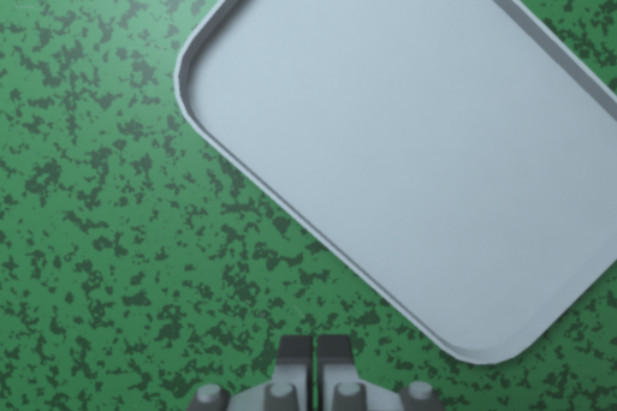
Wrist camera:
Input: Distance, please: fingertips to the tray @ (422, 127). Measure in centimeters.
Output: Approximately 18.4 cm
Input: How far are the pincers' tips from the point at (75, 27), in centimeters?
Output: Approximately 25.6 cm
